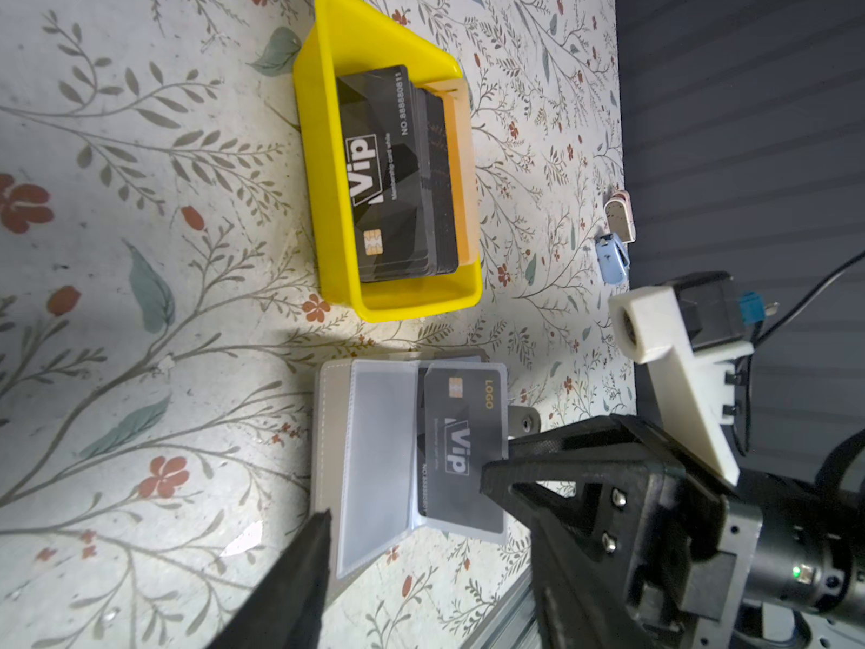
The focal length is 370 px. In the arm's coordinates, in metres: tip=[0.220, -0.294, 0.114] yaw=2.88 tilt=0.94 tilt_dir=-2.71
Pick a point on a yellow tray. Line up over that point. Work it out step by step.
Yellow tray: pixel (325, 196)
Spot straight below the gripper: (260, 461)
Offset right in the picture ~ 0.012 m
Offset up in the picture ~ 0.109 m
Picture right, in the arm's axes = (cos(yaw), sin(yaw)) = (cos(2.88), sin(2.88)) = (-0.966, 0.259)
Picture up, in the arm's axes = (-sin(yaw), cos(yaw)) = (-0.259, -0.966)
Move = offset right * picture right + offset up * picture up = 0.012 * (-0.966, 0.259) + 0.109 * (-0.259, -0.966) = (-0.040, -0.102) m
Target = tip + move = (0.220, -0.294) + (-0.040, -0.102) = (0.180, -0.396) m
Length of the move = sqrt((-0.040)**2 + (-0.102)**2) = 0.110 m
Already lined up (within 0.02 m)? 0.110 >= 0.02, so no
